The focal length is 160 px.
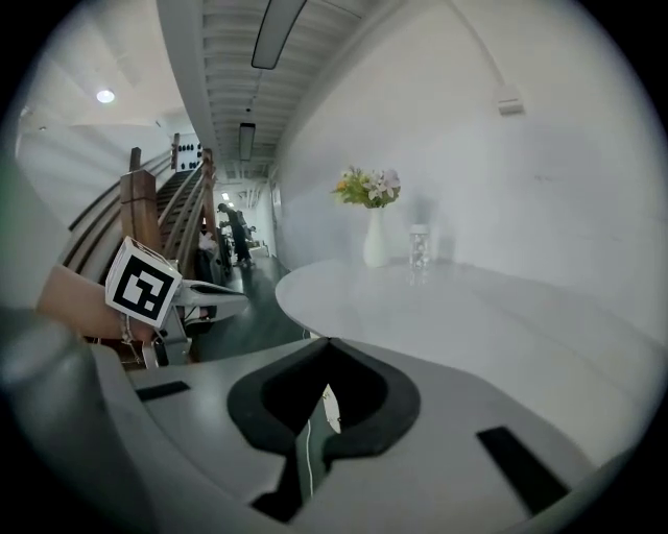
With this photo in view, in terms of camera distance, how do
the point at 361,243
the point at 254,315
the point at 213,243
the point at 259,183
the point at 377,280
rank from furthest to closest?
the point at 259,183 → the point at 213,243 → the point at 254,315 → the point at 361,243 → the point at 377,280

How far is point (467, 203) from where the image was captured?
0.454 meters

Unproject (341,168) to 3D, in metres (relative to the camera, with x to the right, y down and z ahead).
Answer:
(0.075, -0.695, 1.075)

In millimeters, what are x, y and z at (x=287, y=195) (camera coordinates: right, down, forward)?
(-712, -1068, 2390)

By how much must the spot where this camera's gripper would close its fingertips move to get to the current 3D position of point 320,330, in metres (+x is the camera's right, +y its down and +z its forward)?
(-0.011, 0.058, 0.137)

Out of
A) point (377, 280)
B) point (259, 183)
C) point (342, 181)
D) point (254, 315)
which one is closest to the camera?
point (377, 280)

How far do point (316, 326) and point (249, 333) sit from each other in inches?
57.85

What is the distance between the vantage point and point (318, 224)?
155.4 centimetres

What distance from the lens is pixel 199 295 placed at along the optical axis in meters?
0.178

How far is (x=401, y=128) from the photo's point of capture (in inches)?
23.55

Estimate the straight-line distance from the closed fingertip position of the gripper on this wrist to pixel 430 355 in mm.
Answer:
167

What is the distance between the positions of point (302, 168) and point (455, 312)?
2.008m

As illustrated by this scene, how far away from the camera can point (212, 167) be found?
2.179 m

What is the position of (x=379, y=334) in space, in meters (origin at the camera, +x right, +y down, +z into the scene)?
(0.074, 0.112, 0.226)

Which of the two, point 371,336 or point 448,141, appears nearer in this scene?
point 371,336

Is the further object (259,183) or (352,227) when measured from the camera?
(259,183)

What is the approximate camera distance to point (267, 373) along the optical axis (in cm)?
6.3

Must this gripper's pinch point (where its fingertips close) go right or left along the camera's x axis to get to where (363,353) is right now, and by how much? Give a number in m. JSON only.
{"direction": "right", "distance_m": 0.026}

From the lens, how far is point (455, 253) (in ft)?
1.724

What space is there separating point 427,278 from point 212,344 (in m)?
1.734

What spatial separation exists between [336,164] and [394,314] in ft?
3.988

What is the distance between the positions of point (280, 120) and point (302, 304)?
9.732 feet

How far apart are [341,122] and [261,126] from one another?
6.700 feet

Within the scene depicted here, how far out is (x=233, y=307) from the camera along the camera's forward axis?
217 mm

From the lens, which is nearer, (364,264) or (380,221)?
(380,221)

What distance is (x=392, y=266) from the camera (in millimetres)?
547

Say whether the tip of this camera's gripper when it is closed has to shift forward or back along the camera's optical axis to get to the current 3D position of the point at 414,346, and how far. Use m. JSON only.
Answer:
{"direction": "forward", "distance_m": 0.083}
